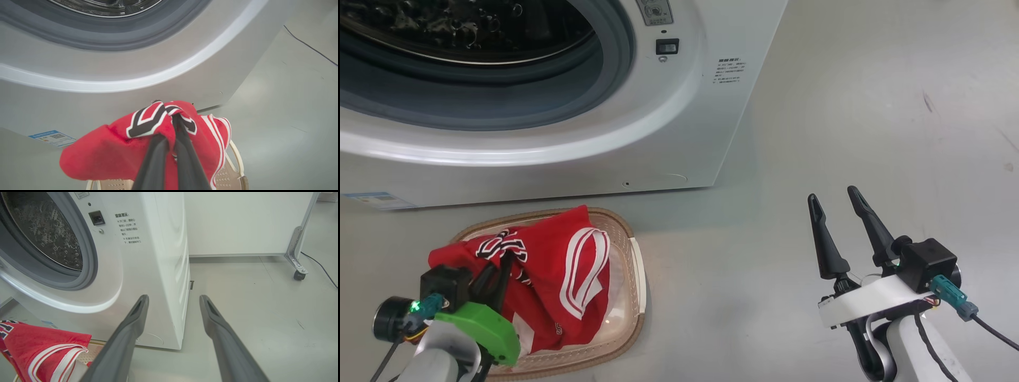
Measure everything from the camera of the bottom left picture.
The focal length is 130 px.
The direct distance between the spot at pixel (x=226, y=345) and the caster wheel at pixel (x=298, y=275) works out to 941 mm.
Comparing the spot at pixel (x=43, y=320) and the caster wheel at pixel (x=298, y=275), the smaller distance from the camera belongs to the spot at pixel (x=43, y=320).
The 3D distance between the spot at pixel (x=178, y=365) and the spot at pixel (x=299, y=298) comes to 686 mm.
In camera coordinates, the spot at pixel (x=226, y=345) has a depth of 68 mm.
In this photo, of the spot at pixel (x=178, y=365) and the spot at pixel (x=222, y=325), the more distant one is the spot at pixel (x=178, y=365).
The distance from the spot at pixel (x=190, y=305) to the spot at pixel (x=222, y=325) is 624 mm.
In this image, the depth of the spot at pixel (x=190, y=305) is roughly 700 mm.
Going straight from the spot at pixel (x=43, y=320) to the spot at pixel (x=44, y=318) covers 26 mm.
